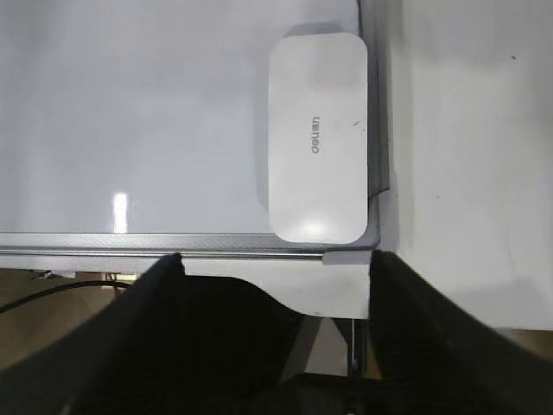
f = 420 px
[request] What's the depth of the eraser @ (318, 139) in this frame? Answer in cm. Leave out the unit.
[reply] 25.3
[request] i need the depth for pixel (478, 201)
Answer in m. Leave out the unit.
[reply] 0.277
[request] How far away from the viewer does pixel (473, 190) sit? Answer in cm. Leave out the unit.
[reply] 27.8
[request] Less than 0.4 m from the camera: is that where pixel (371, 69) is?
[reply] yes
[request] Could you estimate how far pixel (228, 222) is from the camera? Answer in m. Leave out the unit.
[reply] 0.300
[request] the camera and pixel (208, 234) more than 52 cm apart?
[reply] no
